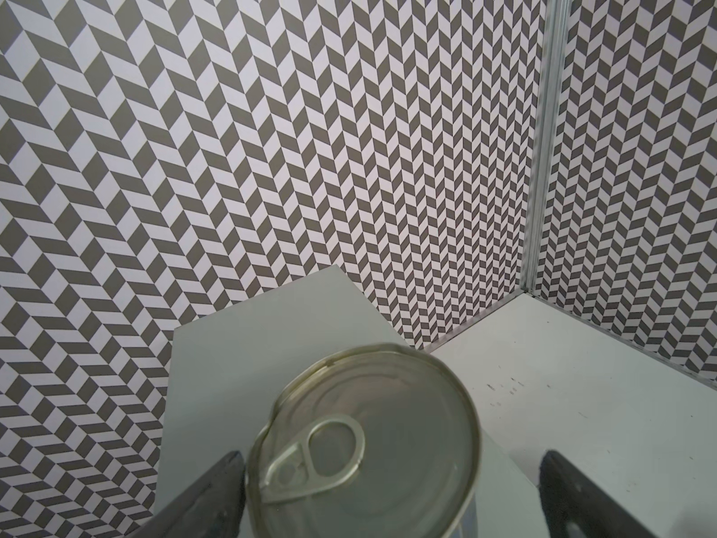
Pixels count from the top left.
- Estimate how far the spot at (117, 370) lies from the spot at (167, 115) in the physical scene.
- 0.340 m
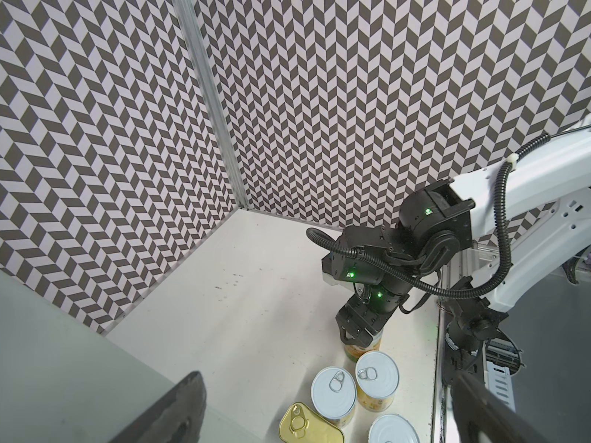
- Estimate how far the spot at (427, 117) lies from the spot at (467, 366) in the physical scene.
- 0.508 m
